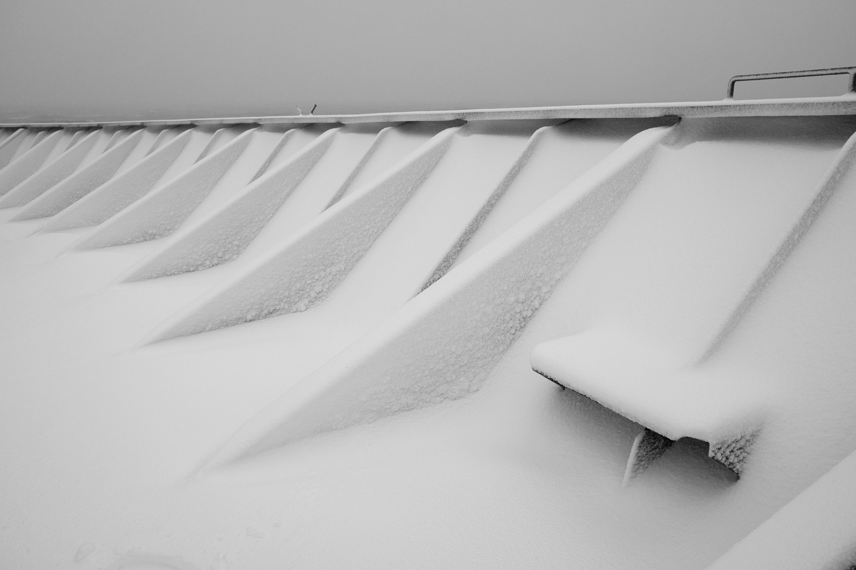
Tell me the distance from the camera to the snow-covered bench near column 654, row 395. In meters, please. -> about 1.21 meters
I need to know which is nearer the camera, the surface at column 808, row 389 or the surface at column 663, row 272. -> the surface at column 808, row 389
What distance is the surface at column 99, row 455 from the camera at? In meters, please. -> about 1.39 meters
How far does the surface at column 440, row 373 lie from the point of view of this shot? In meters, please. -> about 1.60 meters
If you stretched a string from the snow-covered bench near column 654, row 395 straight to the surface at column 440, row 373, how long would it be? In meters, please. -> about 0.57 meters
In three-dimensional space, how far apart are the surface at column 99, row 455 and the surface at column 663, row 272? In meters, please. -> about 1.46 meters
